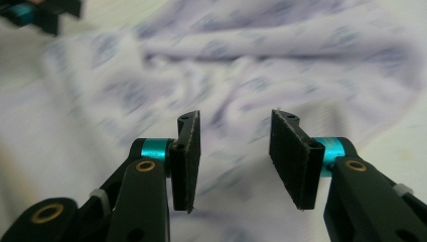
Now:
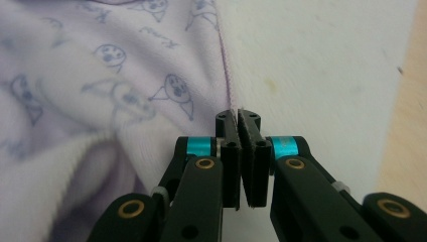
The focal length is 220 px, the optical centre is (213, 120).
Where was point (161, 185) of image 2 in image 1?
on the gripper
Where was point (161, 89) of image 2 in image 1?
hidden
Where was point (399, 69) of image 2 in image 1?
out of view
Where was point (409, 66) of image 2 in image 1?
out of view
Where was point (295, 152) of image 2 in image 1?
on the gripper
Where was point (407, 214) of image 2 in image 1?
on the gripper
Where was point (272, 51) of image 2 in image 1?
[398, 127]
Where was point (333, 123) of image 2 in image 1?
out of view
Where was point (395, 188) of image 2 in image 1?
out of view
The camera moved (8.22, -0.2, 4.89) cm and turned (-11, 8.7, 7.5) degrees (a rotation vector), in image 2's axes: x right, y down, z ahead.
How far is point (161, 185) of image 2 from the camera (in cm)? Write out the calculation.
Same point in image 1: it moves with the camera, so can't triangulate
Depth ~ 6.8 cm
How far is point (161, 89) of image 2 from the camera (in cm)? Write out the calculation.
Same point in image 1: hidden, so can't triangulate
Depth ~ 11.2 cm
